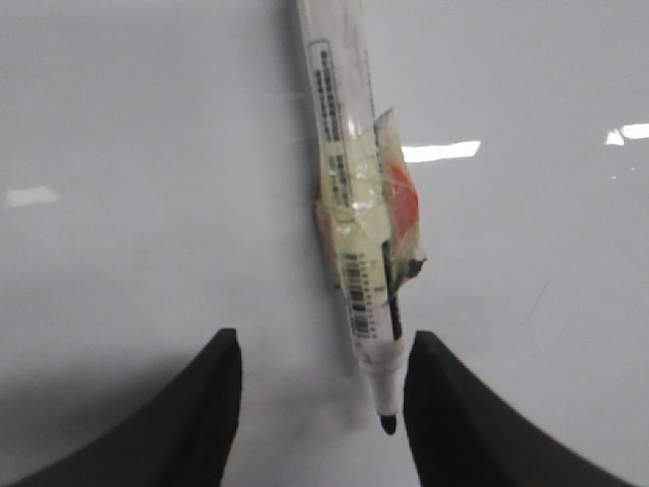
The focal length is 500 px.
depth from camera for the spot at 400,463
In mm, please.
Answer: approx. 169 mm
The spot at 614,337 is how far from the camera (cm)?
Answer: approx. 16.6 cm
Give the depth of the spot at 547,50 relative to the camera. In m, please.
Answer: approx. 0.146 m
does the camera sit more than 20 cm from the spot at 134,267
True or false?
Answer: false
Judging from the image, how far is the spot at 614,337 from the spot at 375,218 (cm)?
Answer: approx. 9.9 cm
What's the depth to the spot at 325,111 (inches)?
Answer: approx. 4.8 in
